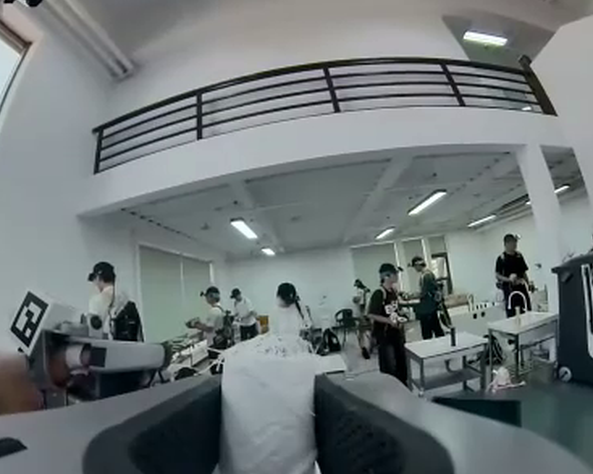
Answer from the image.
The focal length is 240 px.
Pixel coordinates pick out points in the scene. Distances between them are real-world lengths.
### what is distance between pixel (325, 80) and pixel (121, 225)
Approx. 3.36 m

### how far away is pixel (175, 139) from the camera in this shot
Approx. 2.55 m

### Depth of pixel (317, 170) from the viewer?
Approx. 2.97 m

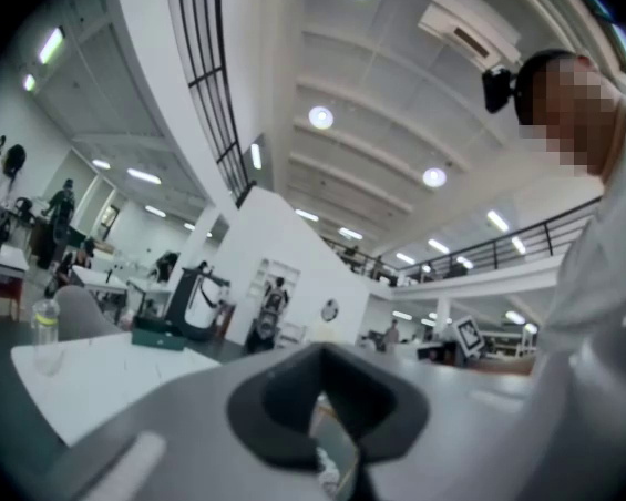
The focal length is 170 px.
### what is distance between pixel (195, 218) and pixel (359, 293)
Approx. 5.85 m

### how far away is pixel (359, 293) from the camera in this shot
Approx. 4.11 m

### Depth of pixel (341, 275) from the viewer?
Approx. 4.14 m

